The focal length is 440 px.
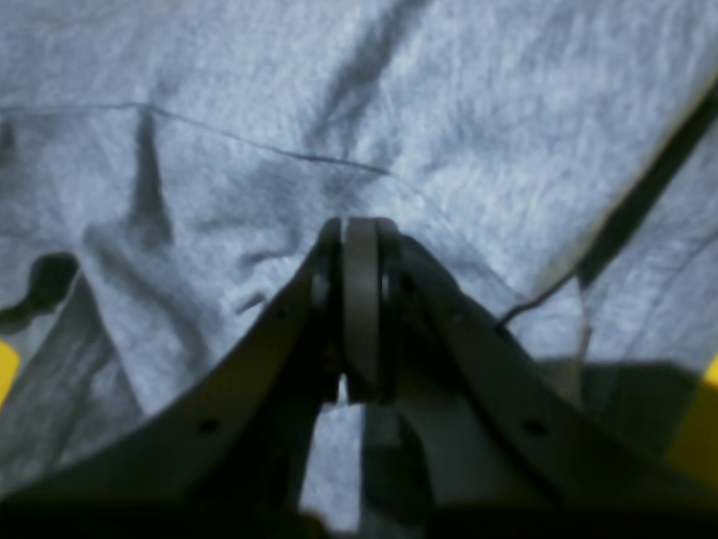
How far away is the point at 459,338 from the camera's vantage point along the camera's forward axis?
7.7 centimetres

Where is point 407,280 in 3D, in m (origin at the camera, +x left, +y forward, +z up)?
(-0.011, 0.096, -0.002)

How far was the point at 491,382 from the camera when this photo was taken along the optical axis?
0.220ft

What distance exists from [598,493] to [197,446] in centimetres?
4.7

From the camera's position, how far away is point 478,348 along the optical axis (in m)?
0.07

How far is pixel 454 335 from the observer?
0.08 meters

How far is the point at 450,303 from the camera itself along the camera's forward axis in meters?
0.09

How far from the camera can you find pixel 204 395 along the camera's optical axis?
0.07 metres

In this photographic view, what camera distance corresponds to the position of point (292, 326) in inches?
3.20

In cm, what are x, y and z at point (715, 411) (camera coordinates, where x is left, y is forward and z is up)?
(-8.9, 10.7, -3.5)

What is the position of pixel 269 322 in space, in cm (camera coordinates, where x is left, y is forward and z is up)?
(1.7, 8.3, -1.0)

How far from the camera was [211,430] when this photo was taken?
5.9 centimetres

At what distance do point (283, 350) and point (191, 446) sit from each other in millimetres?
23

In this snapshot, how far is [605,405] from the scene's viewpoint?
0.10 m
